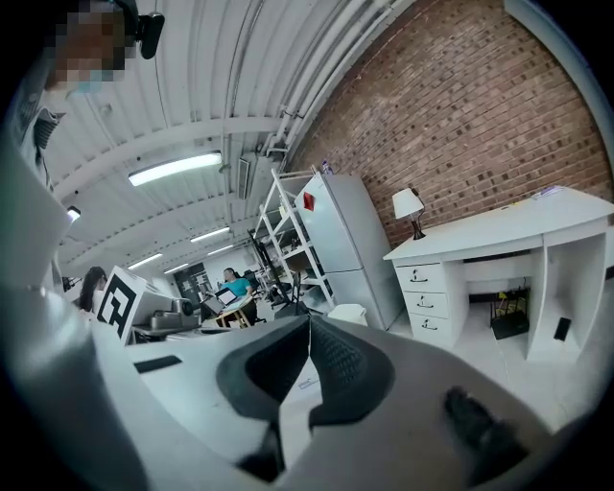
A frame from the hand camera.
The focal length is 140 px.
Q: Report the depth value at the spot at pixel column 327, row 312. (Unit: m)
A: 1.77
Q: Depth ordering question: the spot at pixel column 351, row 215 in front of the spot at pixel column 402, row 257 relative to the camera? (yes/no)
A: no
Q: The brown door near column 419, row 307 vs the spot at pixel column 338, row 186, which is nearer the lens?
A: brown door not found
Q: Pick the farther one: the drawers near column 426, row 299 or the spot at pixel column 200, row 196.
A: spot at pixel column 200, row 196
